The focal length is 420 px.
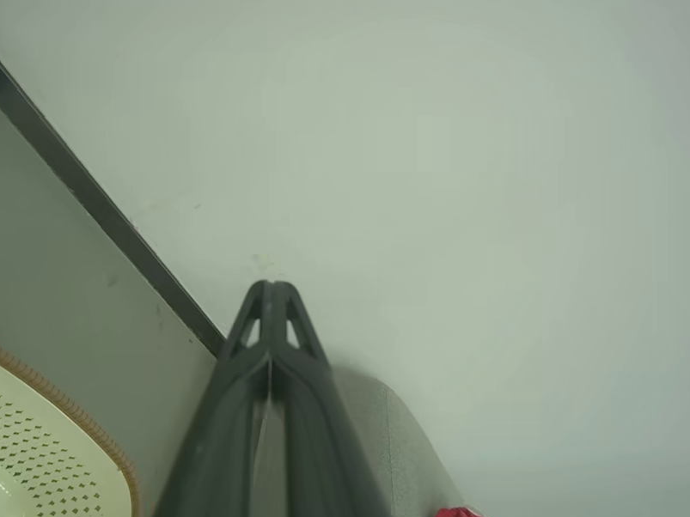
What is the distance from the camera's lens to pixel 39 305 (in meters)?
0.482

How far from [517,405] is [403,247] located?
1.423 ft

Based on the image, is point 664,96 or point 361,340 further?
point 361,340

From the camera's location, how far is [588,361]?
76.7 centimetres

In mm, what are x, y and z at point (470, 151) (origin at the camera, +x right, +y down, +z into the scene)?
(156, -134, 562)

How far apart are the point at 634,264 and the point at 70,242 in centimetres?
82.0

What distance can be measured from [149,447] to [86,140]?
0.470 metres

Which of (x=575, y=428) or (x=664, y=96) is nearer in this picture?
(x=664, y=96)

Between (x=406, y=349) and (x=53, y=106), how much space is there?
0.682 m

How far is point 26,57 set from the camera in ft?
1.566

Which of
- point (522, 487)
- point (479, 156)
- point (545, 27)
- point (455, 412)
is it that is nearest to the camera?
point (545, 27)

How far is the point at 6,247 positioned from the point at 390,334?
60.5 cm

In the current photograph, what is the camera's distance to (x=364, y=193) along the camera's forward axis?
23.47 inches

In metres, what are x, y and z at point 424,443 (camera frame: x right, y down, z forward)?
(0.146, 0.337, 0.766)

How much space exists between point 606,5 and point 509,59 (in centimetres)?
9.8

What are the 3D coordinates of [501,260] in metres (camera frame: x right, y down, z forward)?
(0.228, 0.005, 0.657)

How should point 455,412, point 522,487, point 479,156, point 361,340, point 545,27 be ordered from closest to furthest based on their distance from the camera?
point 545,27, point 479,156, point 361,340, point 455,412, point 522,487

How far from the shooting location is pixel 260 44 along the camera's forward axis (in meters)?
0.484

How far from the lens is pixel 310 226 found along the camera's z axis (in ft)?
2.050

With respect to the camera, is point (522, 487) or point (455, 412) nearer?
point (455, 412)

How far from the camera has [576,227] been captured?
0.622m

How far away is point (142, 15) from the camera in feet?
1.509

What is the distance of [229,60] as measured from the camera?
0.493 metres
